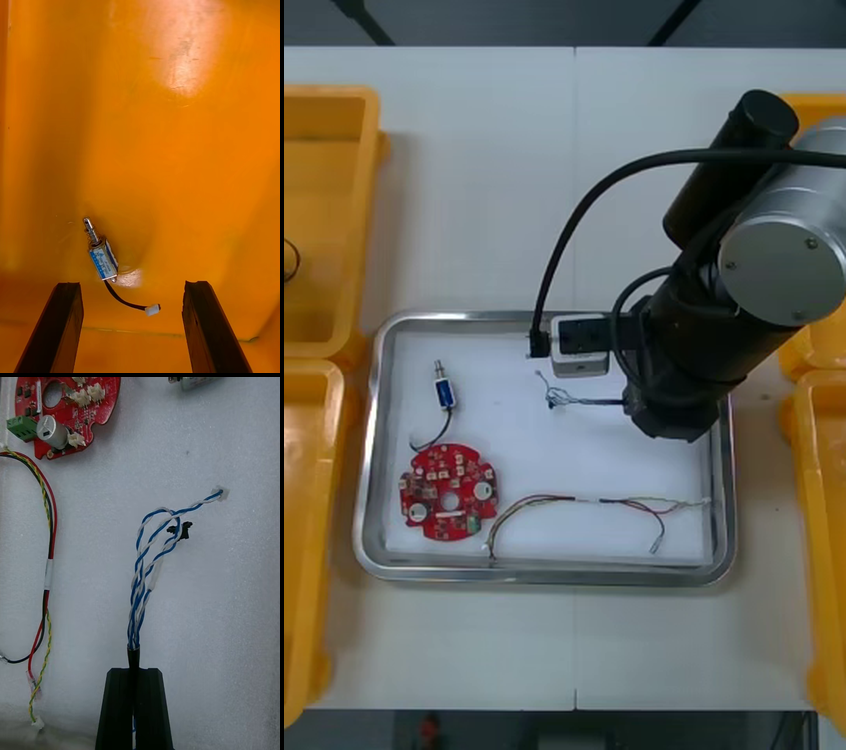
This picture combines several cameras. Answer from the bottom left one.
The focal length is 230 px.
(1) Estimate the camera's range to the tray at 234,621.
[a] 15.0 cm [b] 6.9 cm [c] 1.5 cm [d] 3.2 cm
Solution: a
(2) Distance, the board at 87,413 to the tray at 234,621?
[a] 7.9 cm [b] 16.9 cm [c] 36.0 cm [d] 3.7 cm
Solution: b
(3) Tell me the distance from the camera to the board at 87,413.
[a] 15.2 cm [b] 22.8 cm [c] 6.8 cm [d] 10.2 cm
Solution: a
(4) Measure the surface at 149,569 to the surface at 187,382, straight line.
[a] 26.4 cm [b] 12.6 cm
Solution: b
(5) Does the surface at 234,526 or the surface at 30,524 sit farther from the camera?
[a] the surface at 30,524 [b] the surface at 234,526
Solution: a
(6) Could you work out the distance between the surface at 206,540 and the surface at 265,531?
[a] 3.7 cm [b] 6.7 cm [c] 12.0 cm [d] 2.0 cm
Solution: a
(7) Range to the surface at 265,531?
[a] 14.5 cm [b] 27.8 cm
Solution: a
